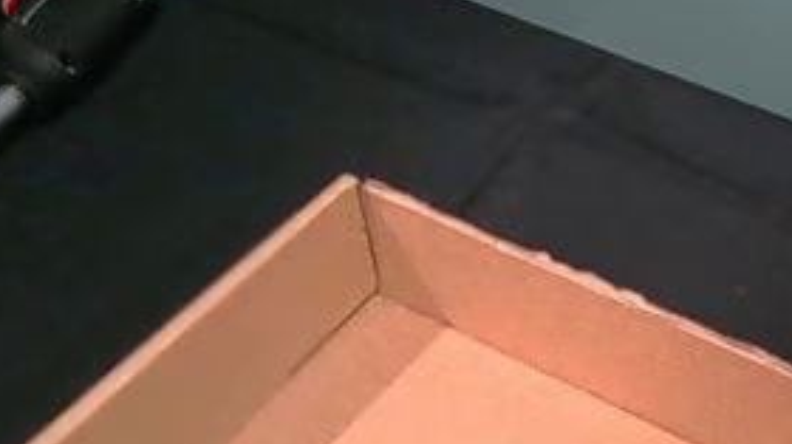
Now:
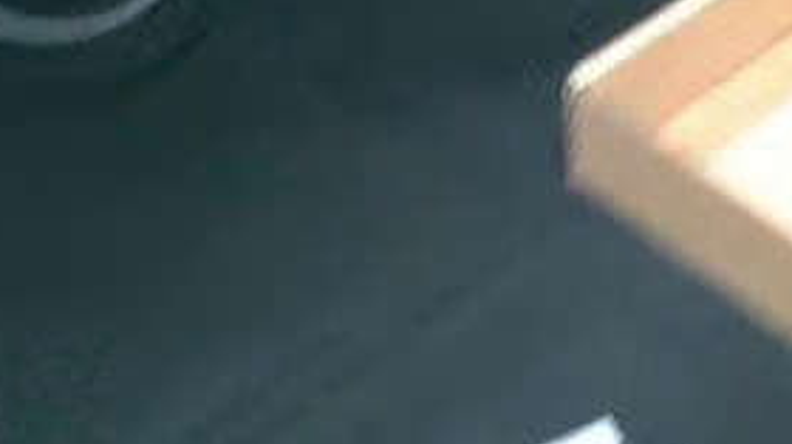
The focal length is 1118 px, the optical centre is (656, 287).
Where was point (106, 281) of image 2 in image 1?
out of view
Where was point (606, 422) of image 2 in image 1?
out of view
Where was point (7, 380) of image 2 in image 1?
out of view
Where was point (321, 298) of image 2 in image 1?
out of view
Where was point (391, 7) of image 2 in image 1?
out of view
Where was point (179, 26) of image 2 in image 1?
out of view
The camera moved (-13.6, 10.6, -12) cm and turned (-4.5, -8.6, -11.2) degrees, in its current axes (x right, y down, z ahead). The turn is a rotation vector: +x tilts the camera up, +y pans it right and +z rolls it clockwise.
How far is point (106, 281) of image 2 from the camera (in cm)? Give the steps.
Match in image 1: out of view, so can't triangulate
Estimated depth ~ 30.2 cm
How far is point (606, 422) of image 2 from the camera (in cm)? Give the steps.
Match in image 1: out of view, so can't triangulate
Estimated depth ~ 28.6 cm
